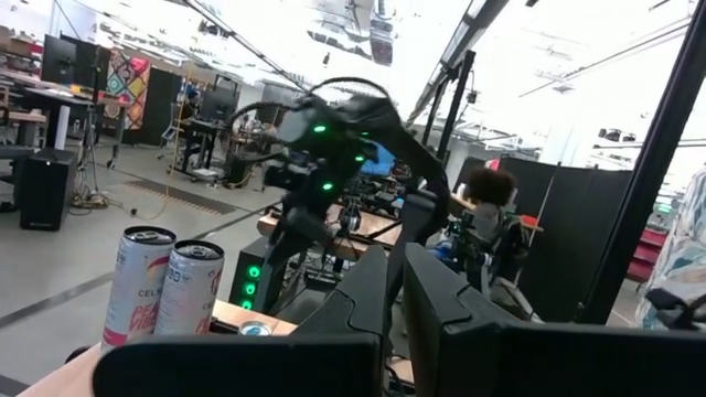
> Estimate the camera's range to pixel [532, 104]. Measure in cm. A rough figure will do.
474cm
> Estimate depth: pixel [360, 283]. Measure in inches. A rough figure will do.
3in
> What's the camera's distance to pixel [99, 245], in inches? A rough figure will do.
112in
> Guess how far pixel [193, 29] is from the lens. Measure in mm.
5095mm
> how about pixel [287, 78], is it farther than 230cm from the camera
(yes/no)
yes
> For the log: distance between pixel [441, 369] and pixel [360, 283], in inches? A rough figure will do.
1in
